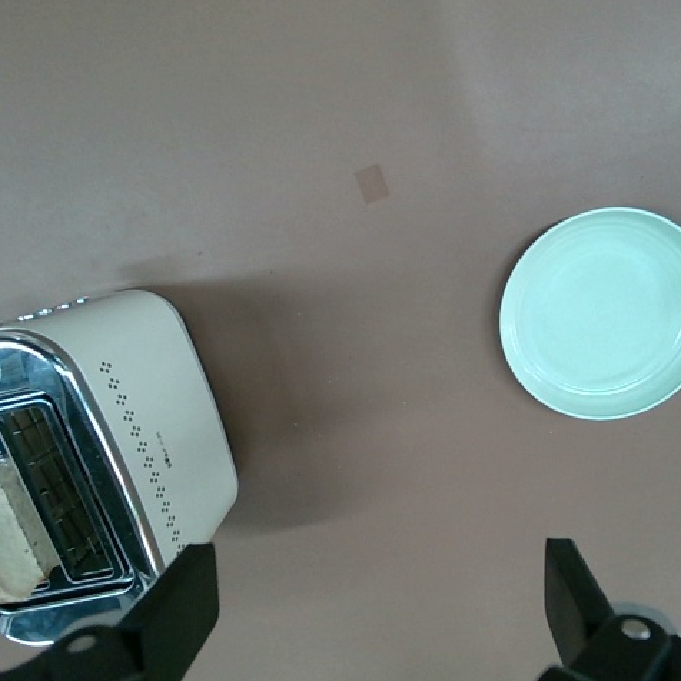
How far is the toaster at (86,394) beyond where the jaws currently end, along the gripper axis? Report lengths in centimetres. 21.4 centimetres
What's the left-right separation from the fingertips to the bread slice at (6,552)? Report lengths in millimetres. 276 millimetres left
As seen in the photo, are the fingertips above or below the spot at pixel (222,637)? Above
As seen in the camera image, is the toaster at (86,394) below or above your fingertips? Above
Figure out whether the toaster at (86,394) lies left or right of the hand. Left
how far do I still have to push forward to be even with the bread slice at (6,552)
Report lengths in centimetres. 20.8 centimetres
